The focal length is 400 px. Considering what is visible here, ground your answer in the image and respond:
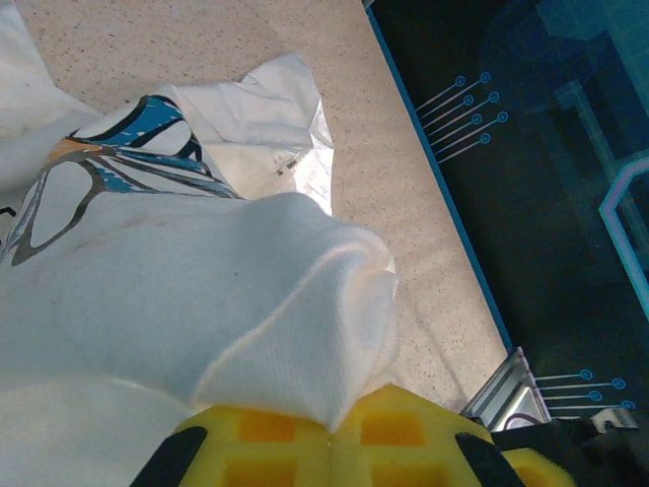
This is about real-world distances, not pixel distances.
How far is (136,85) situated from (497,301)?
2.152 ft

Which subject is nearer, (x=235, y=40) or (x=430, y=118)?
(x=235, y=40)

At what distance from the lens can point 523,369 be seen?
689 millimetres

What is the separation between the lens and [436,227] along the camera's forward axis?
2.122ft

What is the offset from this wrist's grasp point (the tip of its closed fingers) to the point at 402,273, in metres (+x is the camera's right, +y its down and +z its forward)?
(0.106, 0.008, 0.453)

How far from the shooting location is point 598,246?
59.7 centimetres

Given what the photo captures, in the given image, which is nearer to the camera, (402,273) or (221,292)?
(221,292)

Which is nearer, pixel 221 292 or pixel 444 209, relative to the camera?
pixel 221 292

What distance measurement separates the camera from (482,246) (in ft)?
2.35

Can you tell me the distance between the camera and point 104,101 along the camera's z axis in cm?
33.9

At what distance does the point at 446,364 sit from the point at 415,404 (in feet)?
1.70

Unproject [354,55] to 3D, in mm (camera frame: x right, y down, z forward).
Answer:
(50, -311, 651)

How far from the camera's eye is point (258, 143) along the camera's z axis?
0.42 meters

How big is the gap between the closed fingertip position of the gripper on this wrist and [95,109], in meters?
0.34

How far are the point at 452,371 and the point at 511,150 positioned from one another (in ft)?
1.22

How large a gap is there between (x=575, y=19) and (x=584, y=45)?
39mm

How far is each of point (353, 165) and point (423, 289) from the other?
7.97 inches

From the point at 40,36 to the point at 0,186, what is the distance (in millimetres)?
140

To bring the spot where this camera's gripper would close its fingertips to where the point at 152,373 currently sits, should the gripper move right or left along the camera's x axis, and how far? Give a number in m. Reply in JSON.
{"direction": "left", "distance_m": 0.037}

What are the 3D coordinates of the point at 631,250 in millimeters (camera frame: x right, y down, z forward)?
(448, 10, 570)

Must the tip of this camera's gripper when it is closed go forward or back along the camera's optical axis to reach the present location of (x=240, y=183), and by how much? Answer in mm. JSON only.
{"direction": "forward", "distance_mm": 288}

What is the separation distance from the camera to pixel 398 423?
68 millimetres

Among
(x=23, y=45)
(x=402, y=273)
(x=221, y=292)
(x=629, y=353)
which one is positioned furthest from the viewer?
(x=629, y=353)

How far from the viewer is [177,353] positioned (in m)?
0.08

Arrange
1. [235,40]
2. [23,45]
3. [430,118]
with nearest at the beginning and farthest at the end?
1. [23,45]
2. [235,40]
3. [430,118]

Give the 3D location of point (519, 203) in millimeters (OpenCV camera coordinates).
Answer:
(328, -67, 660)

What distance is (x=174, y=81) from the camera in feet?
1.29
